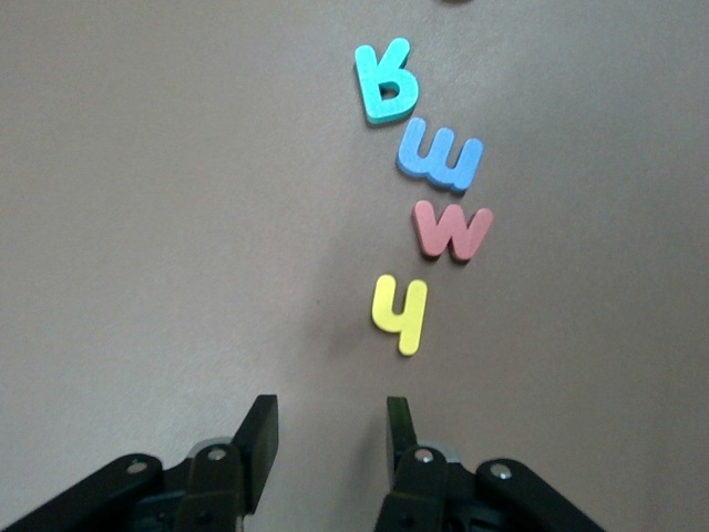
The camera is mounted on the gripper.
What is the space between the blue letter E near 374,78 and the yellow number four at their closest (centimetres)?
7.0 cm
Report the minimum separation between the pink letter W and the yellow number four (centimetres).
1.1 cm
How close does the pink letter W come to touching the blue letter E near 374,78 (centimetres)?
3.9 cm
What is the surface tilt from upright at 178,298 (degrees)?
90 deg
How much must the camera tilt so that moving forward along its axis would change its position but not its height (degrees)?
89 deg
